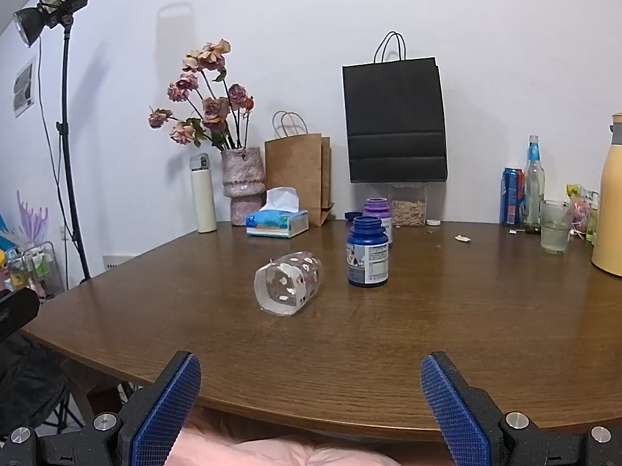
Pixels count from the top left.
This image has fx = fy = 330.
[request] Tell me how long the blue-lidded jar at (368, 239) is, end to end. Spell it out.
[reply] ten centimetres
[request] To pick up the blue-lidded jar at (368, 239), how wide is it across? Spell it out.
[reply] six centimetres
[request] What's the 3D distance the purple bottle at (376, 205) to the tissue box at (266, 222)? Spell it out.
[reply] twenty-nine centimetres
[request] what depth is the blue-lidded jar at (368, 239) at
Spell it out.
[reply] forty-six centimetres
